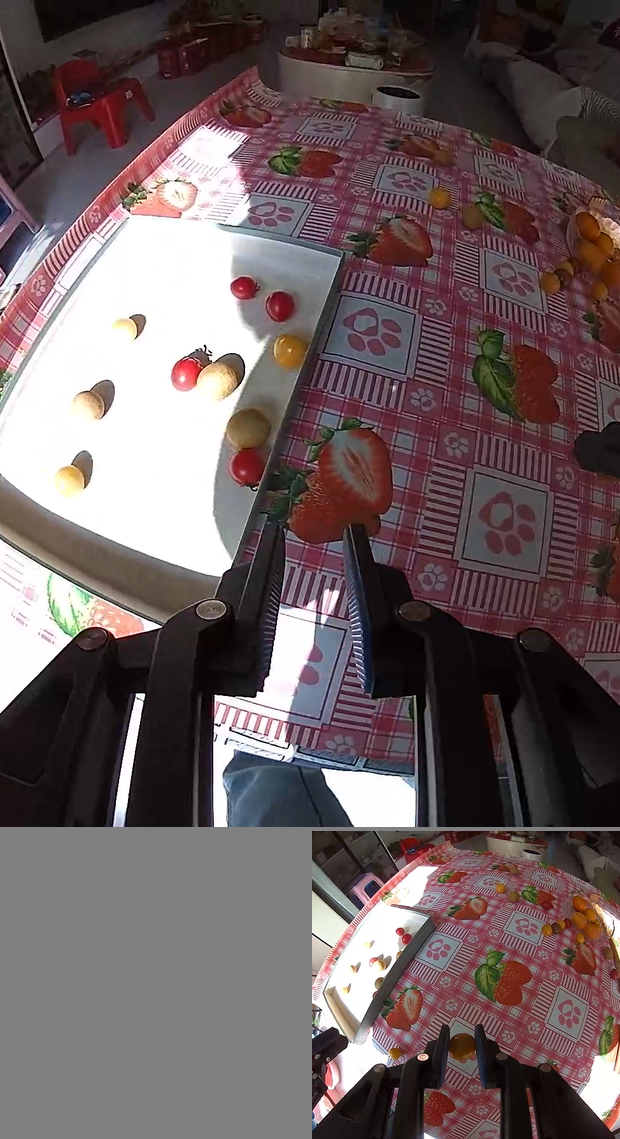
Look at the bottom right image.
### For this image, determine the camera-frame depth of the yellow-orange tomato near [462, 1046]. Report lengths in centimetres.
10 centimetres.

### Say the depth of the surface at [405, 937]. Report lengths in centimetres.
26 centimetres.

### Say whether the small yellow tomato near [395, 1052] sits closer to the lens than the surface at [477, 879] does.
Yes.

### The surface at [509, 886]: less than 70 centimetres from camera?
Yes.

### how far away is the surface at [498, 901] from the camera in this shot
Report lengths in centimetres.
28 centimetres.

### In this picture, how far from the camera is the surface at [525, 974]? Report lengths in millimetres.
220 millimetres.

